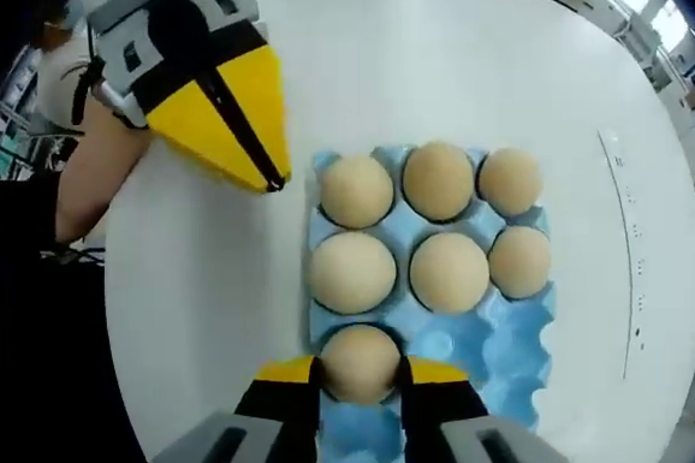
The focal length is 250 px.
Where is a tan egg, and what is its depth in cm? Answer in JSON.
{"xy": [449, 266], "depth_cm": 11.0}
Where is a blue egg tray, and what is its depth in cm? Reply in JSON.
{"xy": [492, 342], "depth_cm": 12.3}
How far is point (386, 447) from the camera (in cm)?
11.5
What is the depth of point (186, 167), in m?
0.18
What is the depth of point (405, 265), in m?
0.13
